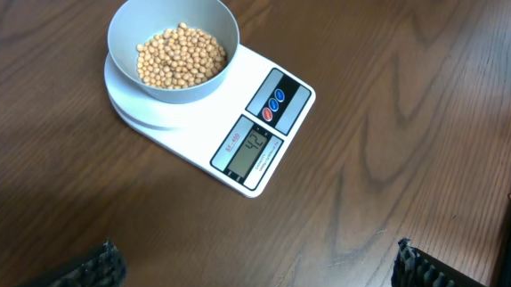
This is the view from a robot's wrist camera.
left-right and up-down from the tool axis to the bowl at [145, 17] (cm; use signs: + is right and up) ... -11.9, 7.4
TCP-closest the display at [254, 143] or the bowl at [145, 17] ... display
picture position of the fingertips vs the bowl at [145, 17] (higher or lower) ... lower
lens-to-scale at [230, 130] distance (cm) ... 31.1
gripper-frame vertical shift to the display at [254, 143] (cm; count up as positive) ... -5.0
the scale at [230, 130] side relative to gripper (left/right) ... left
